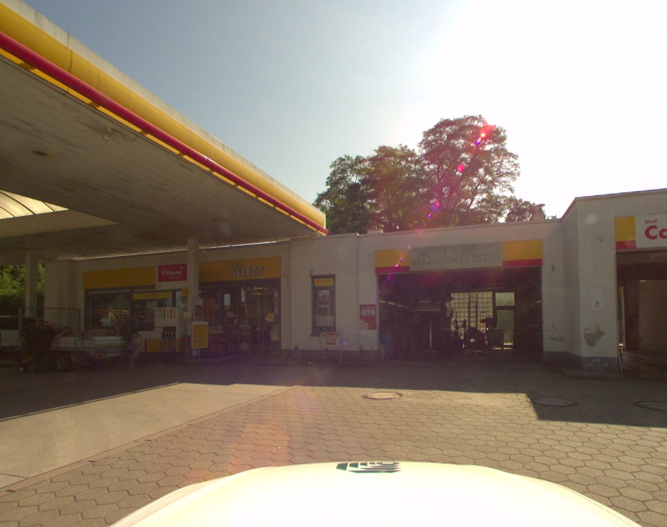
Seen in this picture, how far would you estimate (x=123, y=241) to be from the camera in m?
15.8

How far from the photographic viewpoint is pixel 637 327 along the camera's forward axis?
57.4 feet

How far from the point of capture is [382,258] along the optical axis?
45.1 feet

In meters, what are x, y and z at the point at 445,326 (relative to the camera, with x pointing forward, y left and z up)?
(19.92, -6.01, -3.31)

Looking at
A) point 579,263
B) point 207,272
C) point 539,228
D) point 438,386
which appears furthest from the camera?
point 207,272

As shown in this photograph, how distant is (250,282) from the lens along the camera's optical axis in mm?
15732

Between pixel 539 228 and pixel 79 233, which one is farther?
pixel 79 233

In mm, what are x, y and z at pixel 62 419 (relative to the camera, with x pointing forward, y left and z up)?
(6151, 4259, -2452)

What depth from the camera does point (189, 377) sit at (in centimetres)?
1048

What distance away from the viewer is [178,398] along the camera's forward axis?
7.58 meters

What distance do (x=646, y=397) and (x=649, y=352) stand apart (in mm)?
11401

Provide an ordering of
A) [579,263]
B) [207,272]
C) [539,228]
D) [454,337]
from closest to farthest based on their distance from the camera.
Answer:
[579,263] < [539,228] < [207,272] < [454,337]

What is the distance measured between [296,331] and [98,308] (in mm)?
11239

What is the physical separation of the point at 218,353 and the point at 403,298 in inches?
320

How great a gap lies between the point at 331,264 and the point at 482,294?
34.8ft

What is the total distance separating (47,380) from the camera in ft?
34.9

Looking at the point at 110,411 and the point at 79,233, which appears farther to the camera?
the point at 79,233

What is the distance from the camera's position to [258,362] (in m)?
13.0

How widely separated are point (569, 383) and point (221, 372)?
30.5ft

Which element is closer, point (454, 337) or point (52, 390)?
point (52, 390)

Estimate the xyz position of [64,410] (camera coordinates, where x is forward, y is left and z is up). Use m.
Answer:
(6.78, 4.66, -2.54)

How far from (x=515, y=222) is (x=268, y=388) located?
9.18m

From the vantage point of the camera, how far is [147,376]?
35.9 feet
